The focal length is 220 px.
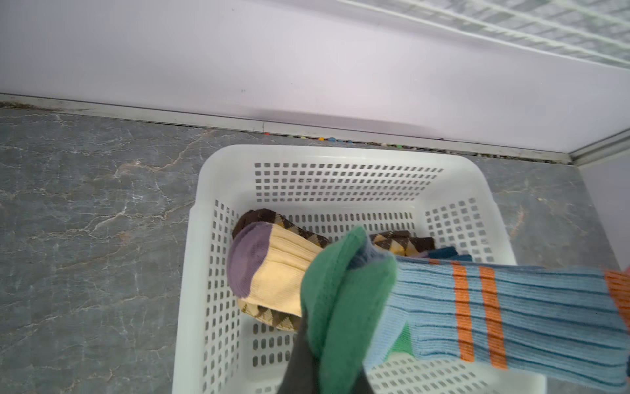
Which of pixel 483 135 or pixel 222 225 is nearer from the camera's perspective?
pixel 222 225

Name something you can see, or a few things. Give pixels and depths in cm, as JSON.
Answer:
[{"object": "cream striped sock", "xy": [283, 273], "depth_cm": 24.0}, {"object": "blue sock", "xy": [512, 307], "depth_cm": 17.6}, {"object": "tan argyle sock", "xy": [269, 315], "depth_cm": 25.3}]

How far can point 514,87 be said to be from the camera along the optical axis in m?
0.34

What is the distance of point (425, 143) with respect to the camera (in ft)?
1.42

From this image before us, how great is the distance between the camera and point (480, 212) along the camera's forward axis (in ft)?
0.95

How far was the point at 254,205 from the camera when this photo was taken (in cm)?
30.2

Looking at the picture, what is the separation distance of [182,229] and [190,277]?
0.13m

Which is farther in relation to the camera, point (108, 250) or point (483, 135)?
point (483, 135)

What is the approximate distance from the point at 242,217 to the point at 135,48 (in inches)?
8.85

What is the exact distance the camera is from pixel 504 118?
410 millimetres

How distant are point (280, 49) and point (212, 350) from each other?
307 millimetres

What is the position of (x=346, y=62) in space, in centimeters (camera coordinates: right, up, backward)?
(3.8, 16.0, -28.8)

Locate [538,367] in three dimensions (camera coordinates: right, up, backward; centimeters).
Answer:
(16.1, -11.9, -16.1)

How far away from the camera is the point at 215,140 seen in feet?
1.11

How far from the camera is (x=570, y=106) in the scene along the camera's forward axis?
391 mm

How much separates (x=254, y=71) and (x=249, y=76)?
0.01 metres

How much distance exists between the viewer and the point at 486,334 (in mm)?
187

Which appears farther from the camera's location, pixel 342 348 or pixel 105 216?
pixel 105 216
